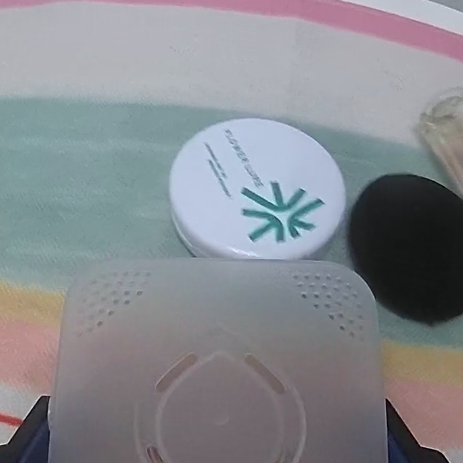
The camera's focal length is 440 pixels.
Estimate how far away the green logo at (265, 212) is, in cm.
13.6
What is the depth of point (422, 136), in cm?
16.7
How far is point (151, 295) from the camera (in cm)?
10.5
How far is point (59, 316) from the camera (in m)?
0.131
